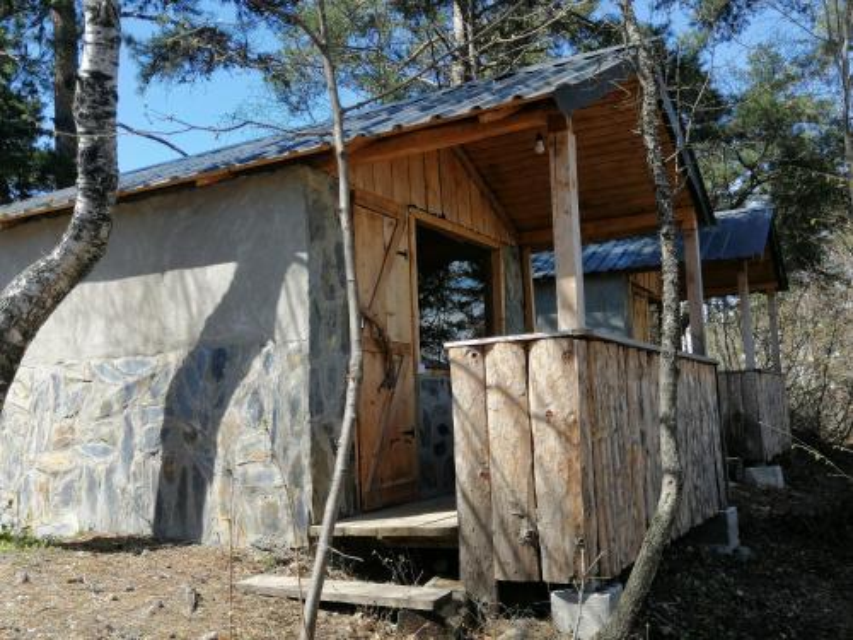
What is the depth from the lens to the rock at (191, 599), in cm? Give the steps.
Edges: (189, 584), (191, 615)
Actual size across the view ≈ 17.9 cm
Size in pixels = √((191 − 189)² + (615 − 584)²) = 31 px
Focal length ≈ 870 px
Depth = focal length × actual size ÷ size in pixels = 870 × 17.9 ÷ 31 = 502.4 cm
